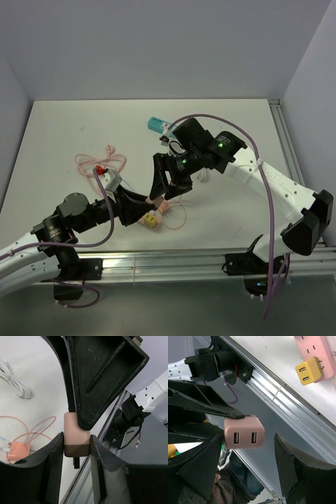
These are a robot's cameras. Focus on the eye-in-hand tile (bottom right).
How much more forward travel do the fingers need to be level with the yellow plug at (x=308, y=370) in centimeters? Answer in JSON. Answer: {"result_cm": 13.9}
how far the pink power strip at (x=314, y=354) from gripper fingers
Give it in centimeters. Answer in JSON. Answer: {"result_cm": 22.1}
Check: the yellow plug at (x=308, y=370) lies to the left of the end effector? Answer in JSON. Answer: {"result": false}
